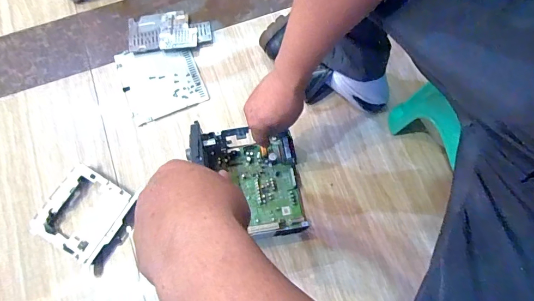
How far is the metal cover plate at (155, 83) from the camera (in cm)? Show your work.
Edges: (123, 91), (196, 64)
Physical size ≈ 16.7 cm
Apparent size = sqrt((196 - 123)^2 + (91 - 64)^2) = 78 px
Focal length ≈ 350 px
Distance = focal length * physical size / apparent size = 350 * 16.7 / 78 = 74.9 cm
